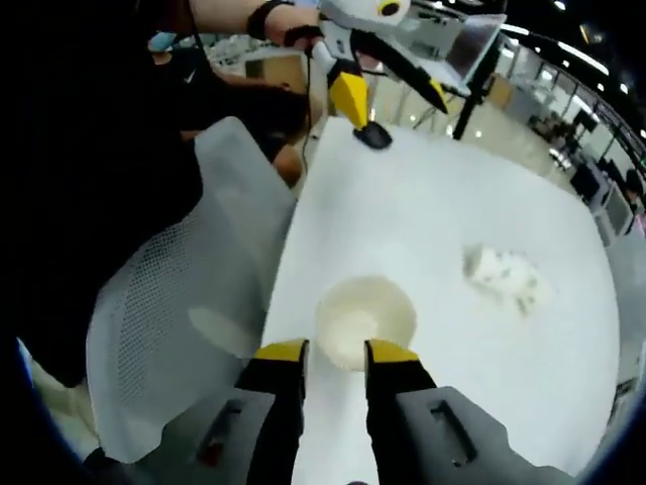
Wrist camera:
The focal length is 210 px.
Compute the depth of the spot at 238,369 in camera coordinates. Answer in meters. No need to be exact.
From where the picture was taken, the spot at 238,369 is about 0.22 m away.
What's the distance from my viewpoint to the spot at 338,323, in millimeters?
The camera sees the spot at 338,323 at a depth of 142 mm.
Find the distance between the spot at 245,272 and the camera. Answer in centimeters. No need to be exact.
The depth of the spot at 245,272 is 24 cm.
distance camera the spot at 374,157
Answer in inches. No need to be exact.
Along the camera's viewing axis, the spot at 374,157 is 15 in out.
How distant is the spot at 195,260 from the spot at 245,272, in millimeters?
distance from the spot at 245,272 to the spot at 195,260 is roughly 72 mm
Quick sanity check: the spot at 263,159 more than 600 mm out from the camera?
Nope.
